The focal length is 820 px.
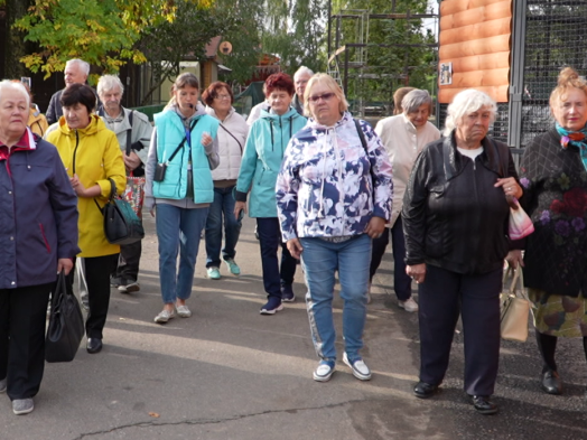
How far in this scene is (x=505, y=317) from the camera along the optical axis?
4705 mm

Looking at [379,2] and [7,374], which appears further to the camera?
[379,2]

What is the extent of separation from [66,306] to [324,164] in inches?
68.3

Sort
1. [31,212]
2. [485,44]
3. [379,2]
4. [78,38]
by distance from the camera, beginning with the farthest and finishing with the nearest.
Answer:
[379,2] → [78,38] → [485,44] → [31,212]

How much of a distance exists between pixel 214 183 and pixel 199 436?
4.00 m

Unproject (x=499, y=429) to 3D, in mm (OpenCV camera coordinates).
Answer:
(1080, 1101, 4327)

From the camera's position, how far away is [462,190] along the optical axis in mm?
4471

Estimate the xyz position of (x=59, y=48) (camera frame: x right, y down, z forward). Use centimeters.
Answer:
(-515, -378, 1792)

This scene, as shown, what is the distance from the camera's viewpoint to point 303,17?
53.8 meters

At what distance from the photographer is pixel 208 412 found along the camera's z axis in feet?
14.8

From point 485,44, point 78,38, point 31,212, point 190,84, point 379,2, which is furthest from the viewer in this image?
point 379,2

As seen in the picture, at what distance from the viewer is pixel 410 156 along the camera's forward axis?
22.5 ft

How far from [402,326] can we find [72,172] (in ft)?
9.13

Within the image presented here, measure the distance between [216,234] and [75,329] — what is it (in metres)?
3.28

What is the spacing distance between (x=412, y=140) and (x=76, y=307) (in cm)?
330

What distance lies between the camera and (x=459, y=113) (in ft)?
14.7

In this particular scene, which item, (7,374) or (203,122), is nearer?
(7,374)

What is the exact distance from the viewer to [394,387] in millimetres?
4983

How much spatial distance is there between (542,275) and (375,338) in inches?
63.6

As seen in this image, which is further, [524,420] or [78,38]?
[78,38]

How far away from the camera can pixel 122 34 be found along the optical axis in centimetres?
1783

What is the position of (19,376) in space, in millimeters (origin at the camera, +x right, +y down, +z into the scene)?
(-1512, 866, 4478)

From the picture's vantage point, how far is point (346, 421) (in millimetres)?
4419
